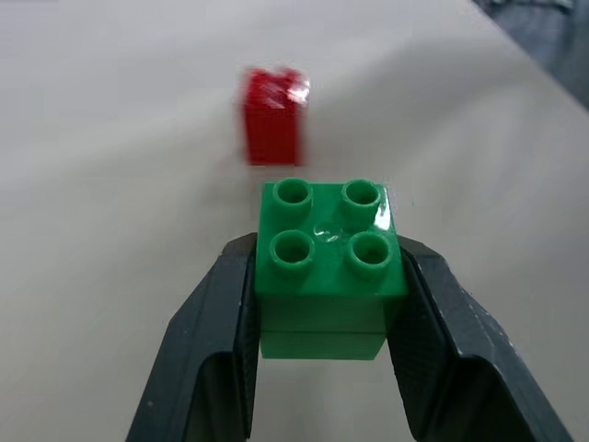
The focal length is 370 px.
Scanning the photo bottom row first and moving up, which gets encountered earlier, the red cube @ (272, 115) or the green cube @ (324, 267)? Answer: The green cube
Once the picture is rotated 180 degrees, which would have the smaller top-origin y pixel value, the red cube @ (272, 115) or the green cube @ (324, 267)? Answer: The green cube
